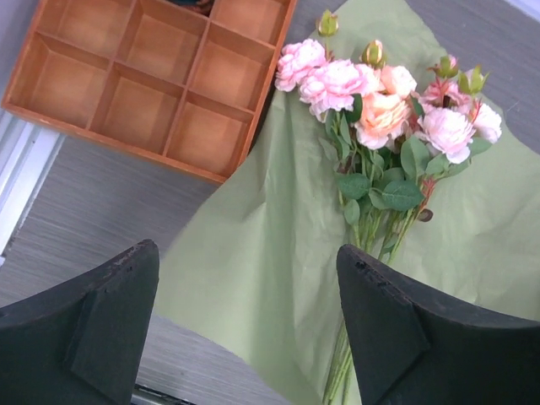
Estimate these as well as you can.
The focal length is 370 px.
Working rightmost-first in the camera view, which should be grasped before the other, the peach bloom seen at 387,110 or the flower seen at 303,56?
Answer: the peach bloom
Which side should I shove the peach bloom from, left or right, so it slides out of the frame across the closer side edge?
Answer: left
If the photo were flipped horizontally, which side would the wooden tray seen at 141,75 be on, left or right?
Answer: right
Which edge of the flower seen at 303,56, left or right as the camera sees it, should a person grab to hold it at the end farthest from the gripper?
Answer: right
